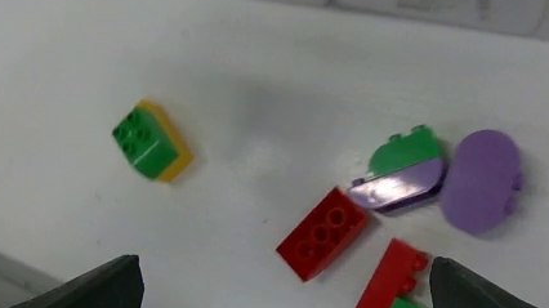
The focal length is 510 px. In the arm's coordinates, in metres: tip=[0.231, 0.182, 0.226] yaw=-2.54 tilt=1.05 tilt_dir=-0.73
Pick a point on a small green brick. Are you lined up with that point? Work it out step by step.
Small green brick: pixel (142, 139)
Spot straight below the gripper: (408, 268)
Error right in the image ≈ -0.196 m
Error up in the image ≈ 0.097 m
Image right, in the arm's axes = (cos(yaw), sin(yaw)) = (cos(-2.54), sin(-2.54)) = (-0.824, -0.566)
Image up, in the arm's axes = (-sin(yaw), cos(yaw)) = (0.566, -0.824)
Move = error right × image right + error up × image up = -0.196 × (-0.824, -0.566) + 0.097 × (0.566, -0.824) = (0.216, 0.031) m
Target = tip + move = (0.231, 0.182) + (0.216, 0.031) = (0.447, 0.213) m
Distance to move = √(0.216² + 0.031²) = 0.218 m
Lined up (within 0.02 m)? 0.218 ≥ 0.02, so no
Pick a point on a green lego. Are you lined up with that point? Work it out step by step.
Green lego: pixel (402, 152)
Spot straight below the gripper: (408, 268)
Error right in the image ≈ -0.001 m
Error up in the image ≈ 0.072 m
Image right, in the arm's axes = (cos(yaw), sin(yaw)) = (cos(-2.54), sin(-2.54)) = (-0.824, -0.566)
Image up, in the arm's axes = (-sin(yaw), cos(yaw)) = (0.566, -0.824)
Move = error right × image right + error up × image up = -0.001 × (-0.824, -0.566) + 0.072 × (0.566, -0.824) = (0.042, -0.059) m
Target = tip + move = (0.231, 0.182) + (0.042, -0.059) = (0.273, 0.123) m
Distance to move = √(0.042² + (-0.059)²) = 0.072 m
Lined up (within 0.02 m)? 0.072 ≥ 0.02, so no
